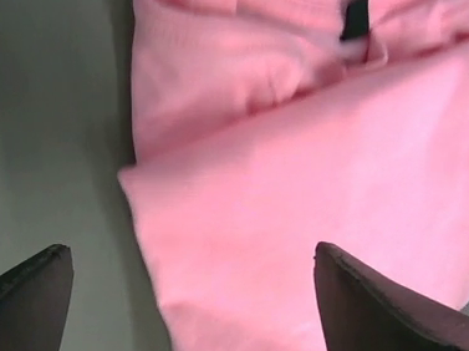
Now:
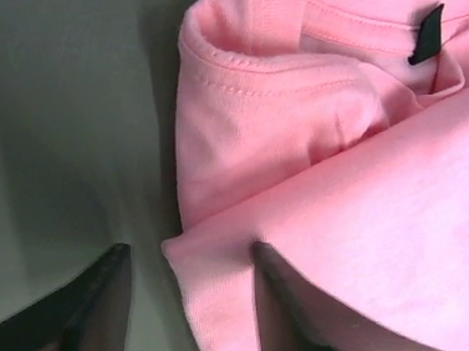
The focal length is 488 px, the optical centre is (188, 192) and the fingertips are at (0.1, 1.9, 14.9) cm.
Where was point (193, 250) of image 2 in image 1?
[143, 182]
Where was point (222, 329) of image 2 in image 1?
[168, 252]
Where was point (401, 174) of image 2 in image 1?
[326, 132]
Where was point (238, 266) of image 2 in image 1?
[182, 199]
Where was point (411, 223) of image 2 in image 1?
[335, 177]
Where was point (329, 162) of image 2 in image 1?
[264, 115]
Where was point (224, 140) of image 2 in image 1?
[170, 86]
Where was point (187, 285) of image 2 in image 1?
[137, 209]
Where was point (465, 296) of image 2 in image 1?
[389, 252]
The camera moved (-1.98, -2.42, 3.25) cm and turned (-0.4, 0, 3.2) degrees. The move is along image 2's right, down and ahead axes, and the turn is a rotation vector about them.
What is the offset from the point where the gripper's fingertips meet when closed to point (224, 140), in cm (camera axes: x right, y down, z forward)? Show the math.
Match in image 1: (170, 86)
Lens distortion: small
Corrected for the turn = (170, 86) rotated by (0.4, 0, -3.2) degrees = (164, 84)
Shift in x = 164 − 224 = -60 px
Pixels from centre = 164 − 188 = -24 px
Depth = (focal length × move right − pixels from centre × move ahead) ÷ shift = (488 × (-1.98) − (-24) × 3.25) ÷ (-60) = (-966.24 − (-78)) ÷ (-60) = -888.24 ÷ (-60) = 14.8 cm
Right of the camera = (x − centre x) × depth ÷ focal length = (224 − 188) × 14.8 ÷ 488 = 1.1 cm
Down from the camera = (y − centre y) × depth ÷ focal length = (140 − 192) × 14.8 ÷ 488 = -1.6 cm
From the fingertips = (right, down, depth) − fingertips = (1.1, -1.6, 14.8) − (0.1, 1.9, 14.9) = (1.0, -3.5, -0.1) cm
Between the fingers? no
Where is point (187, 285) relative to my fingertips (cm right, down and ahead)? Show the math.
Match in image 1: (137, 209)
Lens distortion: small
Corrected for the turn = (137, 209) rotated by (0.4, 0, -3.2) degrees = (138, 208)
Shift in y = 208 − 285 = -77 px
Pixels from centre = 208 − 192 = 16 px
Depth = (focal length × move down − pixels from centre × move ahead) ÷ shift = (488 × (-2.42) − 16 × 3.25) ÷ (-77) = (-1180.96 − 52) ÷ (-77) = -1232.96 ÷ (-77) = 16.0 cm
Right of the camera = (x − centre x) × depth ÷ focal length = (187 − 188) × 16.0 ÷ 488 = 0.0 cm
Down from the camera = (y − centre y) × depth ÷ focal length = (285 − 192) × 16.0 ÷ 488 = 3.0 cm
From the fingertips = (right, down, depth) − fingertips = (0.0, 3.0, 16.0) − (0.1, 1.9, 14.9) = (-0.1, 1.1, 1.1) cm
Between the fingers? maybe
